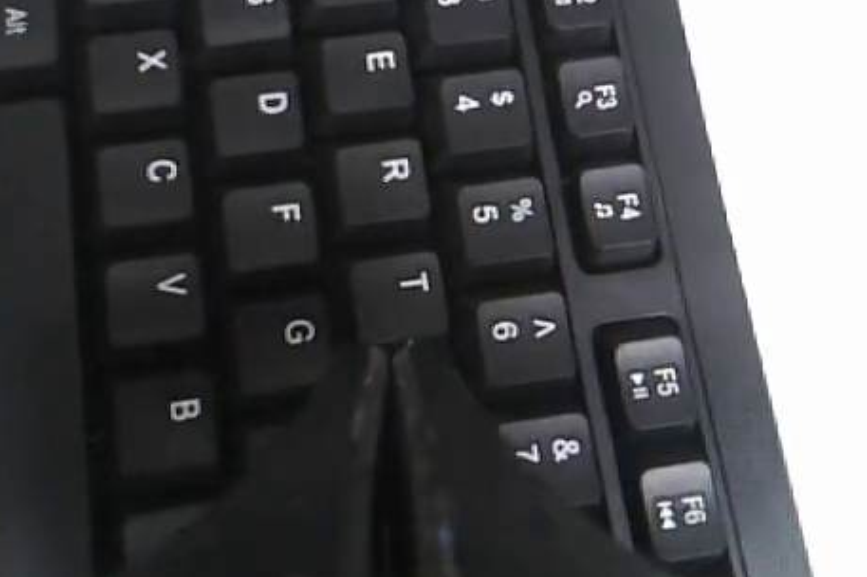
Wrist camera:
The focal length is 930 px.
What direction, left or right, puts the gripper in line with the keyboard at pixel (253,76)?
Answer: Left, as far as I can tell.
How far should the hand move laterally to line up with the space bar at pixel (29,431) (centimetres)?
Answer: 5.3 centimetres left to line up with the space bar at pixel (29,431).
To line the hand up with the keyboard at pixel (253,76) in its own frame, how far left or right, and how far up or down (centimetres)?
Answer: To line the gripper up with the keyboard at pixel (253,76) in its own frame, it should move 2.1 centimetres left and 3.8 centimetres up.
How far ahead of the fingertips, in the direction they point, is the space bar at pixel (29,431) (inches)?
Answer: Something like 0.8 inches.
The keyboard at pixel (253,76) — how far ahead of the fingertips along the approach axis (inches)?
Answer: Still 2.0 inches.
